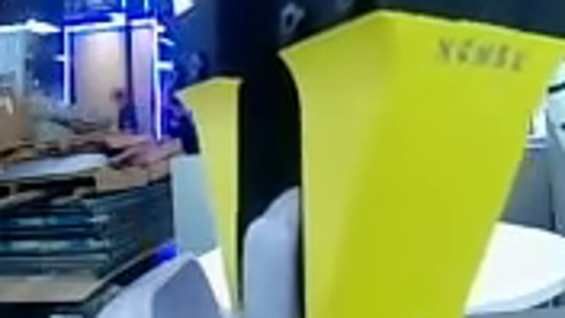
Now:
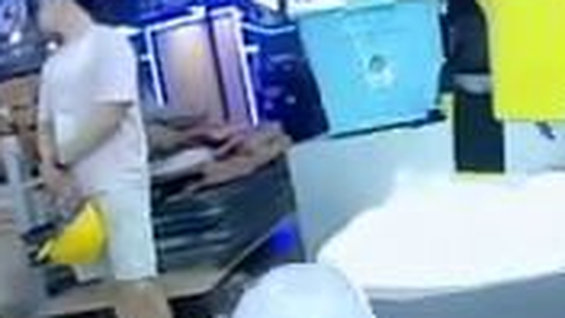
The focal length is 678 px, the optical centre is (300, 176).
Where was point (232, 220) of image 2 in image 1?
[116, 230]
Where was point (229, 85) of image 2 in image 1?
[138, 96]
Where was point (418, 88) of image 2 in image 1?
hidden
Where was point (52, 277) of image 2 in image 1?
out of view
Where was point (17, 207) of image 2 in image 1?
out of view
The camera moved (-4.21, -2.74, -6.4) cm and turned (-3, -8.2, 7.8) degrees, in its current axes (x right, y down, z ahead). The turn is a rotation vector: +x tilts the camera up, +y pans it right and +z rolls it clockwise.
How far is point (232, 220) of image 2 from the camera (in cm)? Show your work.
In image 1: (116, 230)
Lens distortion: too large to triangulate
Depth ~ 310.6 cm
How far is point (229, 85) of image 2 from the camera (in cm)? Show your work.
In image 1: (138, 96)
Lens distortion: small
Corrected for the turn = (138, 96) rotated by (3, 8.2, -7.8) degrees = (225, 78)
Shift in y = 78 - 85 = -7 px, too small to triangulate
Depth ~ 543.0 cm
